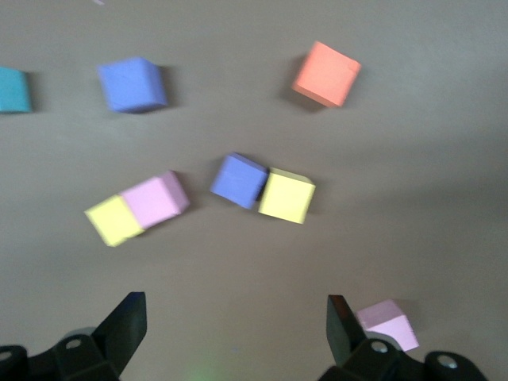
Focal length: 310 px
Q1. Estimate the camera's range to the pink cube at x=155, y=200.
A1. 442 mm

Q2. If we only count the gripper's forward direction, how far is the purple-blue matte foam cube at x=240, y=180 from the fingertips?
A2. 276 mm

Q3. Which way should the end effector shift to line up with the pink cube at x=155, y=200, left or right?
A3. left

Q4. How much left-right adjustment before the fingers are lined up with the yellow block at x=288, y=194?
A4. right 55 mm

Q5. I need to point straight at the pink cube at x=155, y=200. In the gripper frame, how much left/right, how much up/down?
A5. left 135 mm, then up 28 mm

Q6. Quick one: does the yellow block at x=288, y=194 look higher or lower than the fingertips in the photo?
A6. higher

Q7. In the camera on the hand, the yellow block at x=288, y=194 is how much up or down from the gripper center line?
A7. up 38 mm

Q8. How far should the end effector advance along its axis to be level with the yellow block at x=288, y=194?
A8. 274 mm

